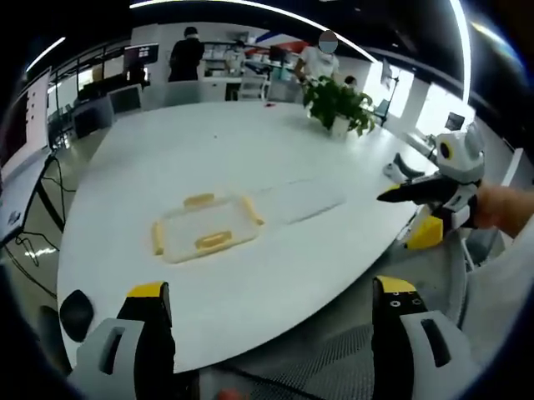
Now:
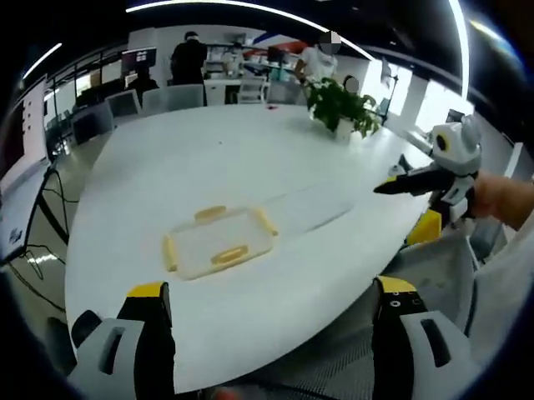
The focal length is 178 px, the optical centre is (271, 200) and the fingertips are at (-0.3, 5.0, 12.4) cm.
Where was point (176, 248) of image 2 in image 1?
[164, 233]
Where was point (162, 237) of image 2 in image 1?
[152, 222]
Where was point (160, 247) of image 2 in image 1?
[149, 232]
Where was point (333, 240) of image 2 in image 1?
[321, 232]
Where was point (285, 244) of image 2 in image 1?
[271, 233]
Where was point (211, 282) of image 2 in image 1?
[197, 267]
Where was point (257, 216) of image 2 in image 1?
[244, 205]
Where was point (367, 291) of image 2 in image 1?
[355, 285]
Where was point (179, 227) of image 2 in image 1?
[170, 213]
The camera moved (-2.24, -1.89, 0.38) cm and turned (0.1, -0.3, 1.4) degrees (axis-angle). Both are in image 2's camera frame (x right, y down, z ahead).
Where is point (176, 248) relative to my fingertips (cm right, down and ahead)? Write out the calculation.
In image 1: (164, 233)
Lens distortion: too large to triangulate
Estimated depth ~ 26.8 cm
Right of the camera ~ -16.5 cm
Down from the camera ~ 8.4 cm
Offset = (right, down, depth) - fingertips = (-16.5, 8.4, 26.8) - (-0.3, 5.0, 12.4) = (-16.2, 3.4, 14.4) cm
Between the fingers? no
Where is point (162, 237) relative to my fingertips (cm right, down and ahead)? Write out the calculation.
In image 1: (152, 222)
Lens distortion: large, but it has little effect on this depth
Without the rotation = (152, 222) rotated by (-0.1, 0.3, -1.4) degrees = (154, 225)
Disparity in y = 225 - 237 = -12 px
Pixels from centre = 225 - 200 = 25 px
Depth = (focal length * move down - pixels from centre * move ahead) / disparity = (178 * (-1.89) - 25 * 0.38) / (-12) = (-336.42 - 9.5) / (-12) = -345.92 / (-12) = 28.8 cm
Right of the camera ~ -20.9 cm
Down from the camera ~ 7.0 cm
Offset = (right, down, depth) - fingertips = (-20.9, 7.0, 28.8) - (-0.3, 5.0, 12.4) = (-20.6, 2.0, 16.4) cm
Between the fingers? no
